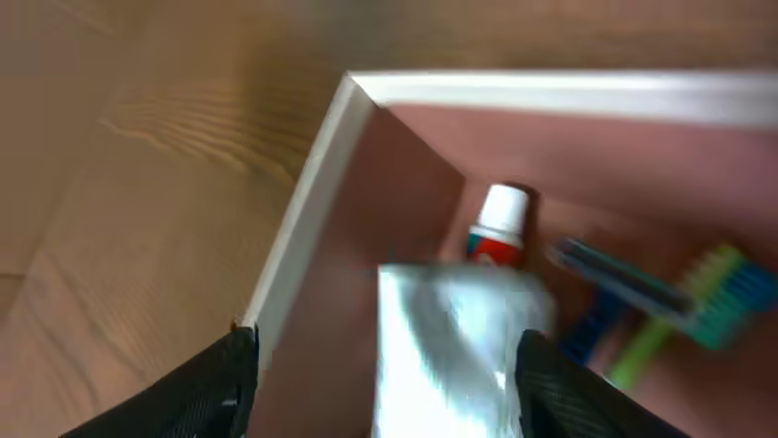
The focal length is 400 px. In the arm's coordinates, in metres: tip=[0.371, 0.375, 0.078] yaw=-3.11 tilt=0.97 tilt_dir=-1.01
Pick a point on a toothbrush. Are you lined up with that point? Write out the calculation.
Toothbrush: at (682, 292)
Spot straight below the gripper: (474, 364)
Gap right in the picture ≈ 0.062 m
Gap up in the picture ≈ 0.023 m
Picture right, in the arm's axes = (cos(yaw), sin(yaw)) = (cos(-3.11), sin(-3.11)) = (-1.000, -0.032)
Picture up, in the arm's axes = (-sin(yaw), cos(yaw)) = (0.032, -1.000)
Move = gap right × picture right + gap up × picture up = 0.062 × (-1.000, -0.032) + 0.023 × (0.032, -1.000) = (-0.061, -0.025) m
Target = tip + move = (0.371, 0.375) + (-0.061, -0.025) = (0.310, 0.350) m
Distance to move = √((-0.061)² + (-0.025)²) = 0.066 m
Lined up (within 0.02 m)? 0.066 ≥ 0.02, so no
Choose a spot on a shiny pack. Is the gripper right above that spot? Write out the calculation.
Shiny pack: at (457, 335)
Spot straight below the gripper: (474, 364)
Gap right in the picture ≈ -0.005 m
Gap up in the picture ≈ 0.010 m
Picture right, in the arm's axes = (cos(yaw), sin(yaw)) = (cos(-3.11), sin(-3.11)) = (-1.000, -0.032)
Picture up, in the arm's axes = (-sin(yaw), cos(yaw)) = (0.032, -1.000)
Move = gap right × picture right + gap up × picture up = -0.005 × (-1.000, -0.032) + 0.010 × (0.032, -1.000) = (0.005, -0.010) m
Target = tip + move = (0.371, 0.375) + (0.005, -0.010) = (0.376, 0.365) m
Distance to move = √(0.005² + (-0.010)²) = 0.011 m
Lined up (within 0.02 m)? 0.011 < 0.02, so yes
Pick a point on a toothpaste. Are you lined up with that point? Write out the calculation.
Toothpaste: at (499, 225)
Spot straight below the gripper: (474, 364)
Gap right in the picture ≈ 0.009 m
Gap up in the picture ≈ 0.052 m
Picture right, in the arm's axes = (cos(yaw), sin(yaw)) = (cos(-3.11), sin(-3.11)) = (-1.000, -0.032)
Picture up, in the arm's axes = (-sin(yaw), cos(yaw)) = (0.032, -1.000)
Move = gap right × picture right + gap up × picture up = 0.009 × (-1.000, -0.032) + 0.052 × (0.032, -1.000) = (-0.007, -0.052) m
Target = tip + move = (0.371, 0.375) + (-0.007, -0.052) = (0.364, 0.323) m
Distance to move = √((-0.007)² + (-0.052)²) = 0.052 m
Lined up (within 0.02 m)? 0.052 ≥ 0.02, so no
